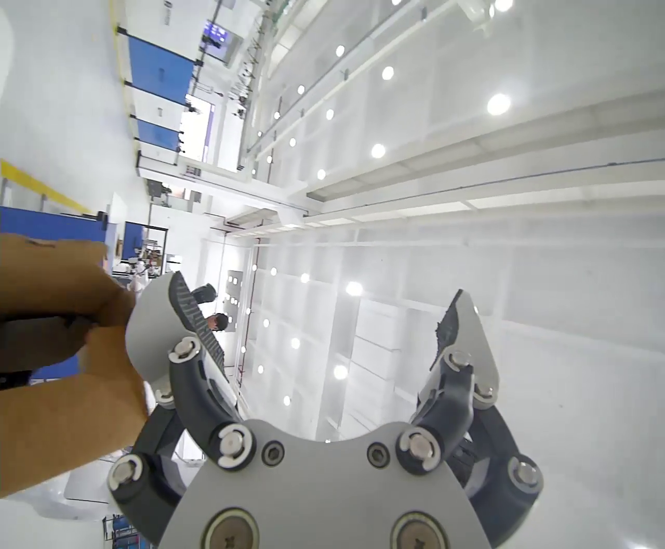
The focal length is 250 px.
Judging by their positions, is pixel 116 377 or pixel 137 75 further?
pixel 137 75

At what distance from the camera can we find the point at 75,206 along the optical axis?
264.3 cm

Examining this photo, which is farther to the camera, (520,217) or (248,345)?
(248,345)

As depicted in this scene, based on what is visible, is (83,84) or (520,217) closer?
(83,84)

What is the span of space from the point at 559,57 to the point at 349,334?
5545mm

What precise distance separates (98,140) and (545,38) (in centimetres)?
563.7

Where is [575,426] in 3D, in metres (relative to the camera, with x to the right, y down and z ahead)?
(3.002, 1.717, 2.673)

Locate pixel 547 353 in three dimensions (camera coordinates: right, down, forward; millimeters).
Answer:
(2888, 918, 3051)

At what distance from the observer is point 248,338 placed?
8176mm

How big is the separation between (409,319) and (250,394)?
593.7 cm

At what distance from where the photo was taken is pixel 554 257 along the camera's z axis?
124.58 inches

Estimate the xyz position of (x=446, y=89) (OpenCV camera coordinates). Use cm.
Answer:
(180.4, -282.3, 348.7)

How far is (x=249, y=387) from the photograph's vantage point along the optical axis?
812.8 cm

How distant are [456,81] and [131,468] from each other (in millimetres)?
4816

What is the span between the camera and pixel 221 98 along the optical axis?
6.364 m

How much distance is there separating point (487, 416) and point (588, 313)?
4.259 m

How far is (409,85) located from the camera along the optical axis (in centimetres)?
394.6

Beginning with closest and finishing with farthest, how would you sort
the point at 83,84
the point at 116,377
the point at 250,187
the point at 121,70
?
the point at 116,377
the point at 83,84
the point at 121,70
the point at 250,187

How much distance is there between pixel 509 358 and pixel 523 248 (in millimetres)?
1585

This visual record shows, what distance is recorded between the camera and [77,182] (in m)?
2.625

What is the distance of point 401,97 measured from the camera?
4.080 meters

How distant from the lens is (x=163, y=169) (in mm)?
5597

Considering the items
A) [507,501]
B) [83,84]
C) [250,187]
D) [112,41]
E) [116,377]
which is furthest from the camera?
[250,187]
